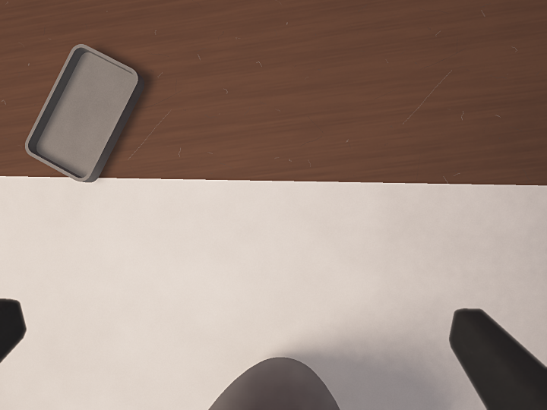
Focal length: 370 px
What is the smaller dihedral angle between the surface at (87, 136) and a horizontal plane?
approximately 0 deg
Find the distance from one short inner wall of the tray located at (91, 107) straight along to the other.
approximately 0.09 m
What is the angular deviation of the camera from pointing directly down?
approximately 6 deg
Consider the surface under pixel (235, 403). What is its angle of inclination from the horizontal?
approximately 88 deg
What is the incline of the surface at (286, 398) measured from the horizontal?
approximately 87 deg
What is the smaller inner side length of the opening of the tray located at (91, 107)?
approximately 0.05 m
